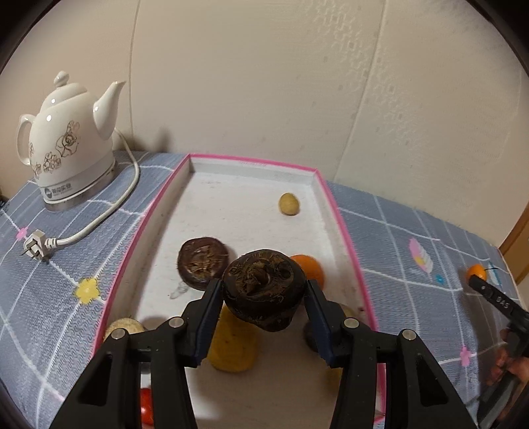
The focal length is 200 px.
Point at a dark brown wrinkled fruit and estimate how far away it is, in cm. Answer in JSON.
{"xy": [263, 282], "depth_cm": 9.9}
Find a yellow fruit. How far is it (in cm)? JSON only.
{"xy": [289, 204], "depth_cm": 22.3}
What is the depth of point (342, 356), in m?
0.061
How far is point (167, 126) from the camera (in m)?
0.291
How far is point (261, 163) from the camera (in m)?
0.270
